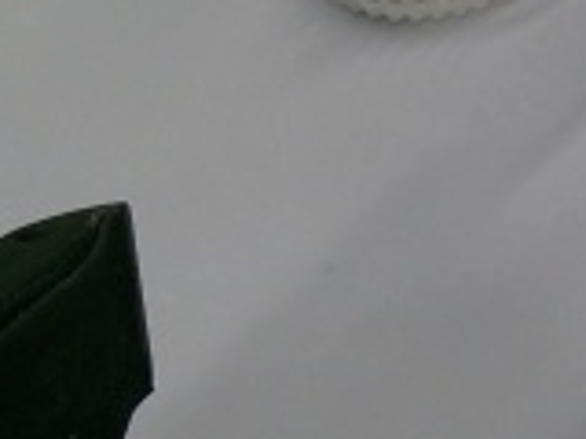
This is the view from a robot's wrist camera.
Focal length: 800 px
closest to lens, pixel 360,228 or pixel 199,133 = pixel 360,228
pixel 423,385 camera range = 7.7 inches
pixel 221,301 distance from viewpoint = 8.9 inches
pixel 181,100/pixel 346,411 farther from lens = pixel 181,100
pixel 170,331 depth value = 9.0 inches
